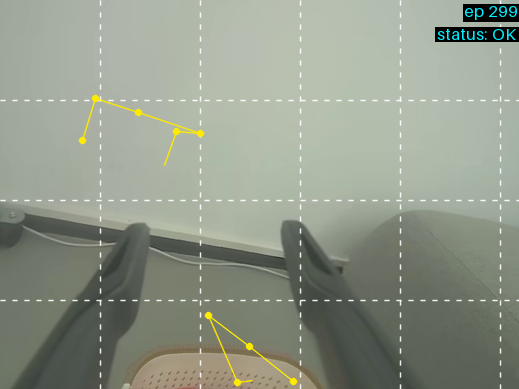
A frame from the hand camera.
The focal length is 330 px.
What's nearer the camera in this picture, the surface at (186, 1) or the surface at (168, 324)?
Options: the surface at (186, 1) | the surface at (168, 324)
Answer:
the surface at (186, 1)
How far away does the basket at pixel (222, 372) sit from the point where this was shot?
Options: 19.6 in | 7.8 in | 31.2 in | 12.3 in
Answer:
19.6 in
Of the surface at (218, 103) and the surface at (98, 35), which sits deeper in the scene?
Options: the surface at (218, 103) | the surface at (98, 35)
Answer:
the surface at (218, 103)
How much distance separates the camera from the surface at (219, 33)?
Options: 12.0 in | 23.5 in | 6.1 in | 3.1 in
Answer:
23.5 in
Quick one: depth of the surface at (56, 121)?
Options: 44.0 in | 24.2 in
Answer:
24.2 in
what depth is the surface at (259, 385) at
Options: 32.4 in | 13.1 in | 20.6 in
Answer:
20.6 in
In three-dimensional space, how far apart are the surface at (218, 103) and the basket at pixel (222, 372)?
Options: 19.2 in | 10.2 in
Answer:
19.2 in
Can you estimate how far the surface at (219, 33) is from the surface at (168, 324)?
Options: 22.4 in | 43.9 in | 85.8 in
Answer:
22.4 in
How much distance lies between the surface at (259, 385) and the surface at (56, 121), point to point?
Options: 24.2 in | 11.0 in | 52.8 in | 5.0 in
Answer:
24.2 in
